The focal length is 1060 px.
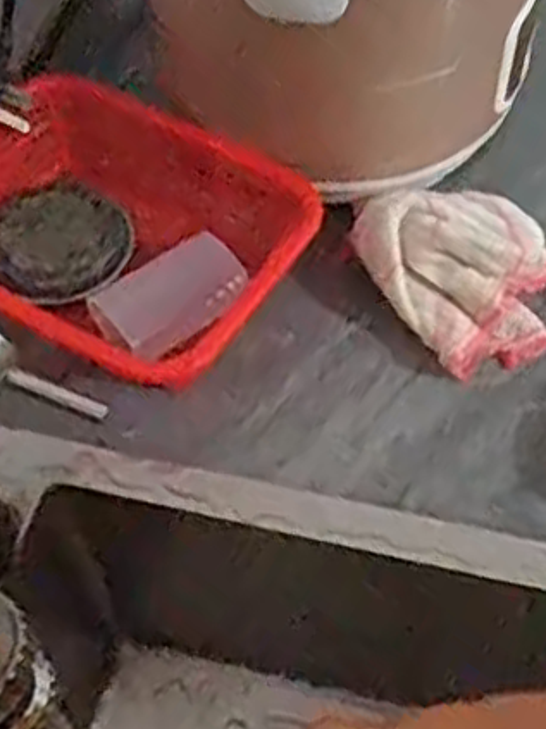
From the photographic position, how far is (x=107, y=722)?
66.1cm

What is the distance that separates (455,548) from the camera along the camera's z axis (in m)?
0.51

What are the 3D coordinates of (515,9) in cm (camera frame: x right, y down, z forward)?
(12.9, -18.9, 54.1)

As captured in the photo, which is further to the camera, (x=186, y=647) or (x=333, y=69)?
(x=186, y=647)

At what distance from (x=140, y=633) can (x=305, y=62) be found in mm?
364

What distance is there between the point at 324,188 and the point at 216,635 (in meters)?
0.29

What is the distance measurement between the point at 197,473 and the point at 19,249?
0.16 m

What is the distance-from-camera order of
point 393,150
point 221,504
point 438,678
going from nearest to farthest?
point 221,504 → point 393,150 → point 438,678

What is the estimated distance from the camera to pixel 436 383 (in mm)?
558

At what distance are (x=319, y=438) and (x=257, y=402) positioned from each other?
0.04 metres

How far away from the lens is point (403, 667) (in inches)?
26.03

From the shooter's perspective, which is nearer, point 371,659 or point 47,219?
point 47,219

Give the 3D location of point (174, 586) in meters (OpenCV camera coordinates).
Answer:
(-0.060, 0.137, 0.683)

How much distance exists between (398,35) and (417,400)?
19.3cm

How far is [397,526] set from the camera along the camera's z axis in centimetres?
51.9

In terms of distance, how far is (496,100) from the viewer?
582mm

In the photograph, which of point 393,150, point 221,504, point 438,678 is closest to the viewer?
point 221,504

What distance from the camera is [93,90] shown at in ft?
1.96

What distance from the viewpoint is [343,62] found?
550 millimetres

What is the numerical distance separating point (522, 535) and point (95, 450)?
216 mm

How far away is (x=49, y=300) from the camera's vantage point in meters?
0.57

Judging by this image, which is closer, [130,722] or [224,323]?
[224,323]

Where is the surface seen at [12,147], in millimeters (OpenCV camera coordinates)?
(-146, -122, 596)
